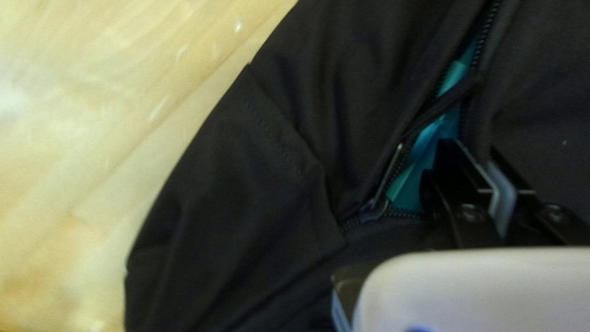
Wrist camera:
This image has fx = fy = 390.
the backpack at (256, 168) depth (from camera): 0.21 metres
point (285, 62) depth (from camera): 0.20 metres
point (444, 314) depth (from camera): 0.07 metres
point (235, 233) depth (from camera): 0.21 metres
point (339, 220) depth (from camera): 0.19 metres
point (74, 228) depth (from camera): 0.27 metres
